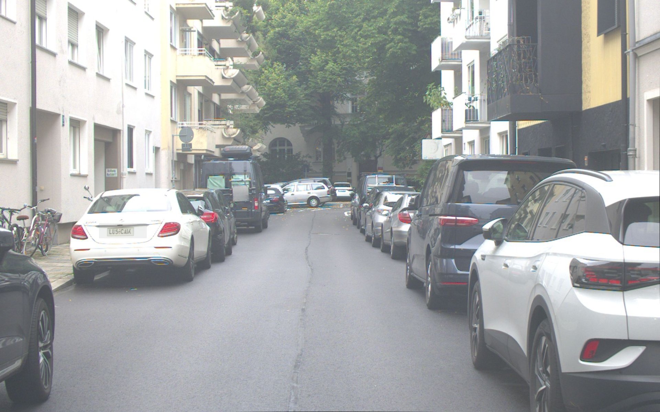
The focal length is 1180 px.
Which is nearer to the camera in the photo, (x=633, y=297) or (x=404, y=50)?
(x=633, y=297)

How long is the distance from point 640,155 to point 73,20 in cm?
1481

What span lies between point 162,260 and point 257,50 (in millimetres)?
48965

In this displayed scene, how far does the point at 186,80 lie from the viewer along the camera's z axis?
4602 centimetres

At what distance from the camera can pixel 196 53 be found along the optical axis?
4642 centimetres

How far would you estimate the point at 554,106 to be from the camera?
947 inches

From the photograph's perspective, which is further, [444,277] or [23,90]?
[23,90]

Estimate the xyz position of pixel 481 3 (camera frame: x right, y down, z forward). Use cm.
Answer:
(542, -697, 4153)

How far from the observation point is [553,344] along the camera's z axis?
6.66m

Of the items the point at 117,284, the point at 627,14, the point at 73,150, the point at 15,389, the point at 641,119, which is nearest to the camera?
the point at 15,389

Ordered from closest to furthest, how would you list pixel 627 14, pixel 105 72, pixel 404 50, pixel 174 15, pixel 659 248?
pixel 659 248, pixel 627 14, pixel 105 72, pixel 174 15, pixel 404 50

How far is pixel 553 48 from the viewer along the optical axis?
2412cm

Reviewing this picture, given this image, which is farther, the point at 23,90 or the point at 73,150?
the point at 73,150

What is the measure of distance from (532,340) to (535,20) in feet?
67.7

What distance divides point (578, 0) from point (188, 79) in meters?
24.7

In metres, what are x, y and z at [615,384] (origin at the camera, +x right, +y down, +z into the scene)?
(1.48, 0.94, 6.06)

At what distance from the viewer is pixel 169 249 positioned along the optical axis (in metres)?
17.5

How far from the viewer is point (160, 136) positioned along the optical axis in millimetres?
41891

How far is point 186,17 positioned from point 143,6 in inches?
352

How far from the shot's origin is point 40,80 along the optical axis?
2540 cm

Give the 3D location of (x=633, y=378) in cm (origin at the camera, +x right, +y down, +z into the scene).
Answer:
(156, 90, 604)

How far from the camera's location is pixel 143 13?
38154mm

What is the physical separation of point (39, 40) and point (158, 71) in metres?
16.0
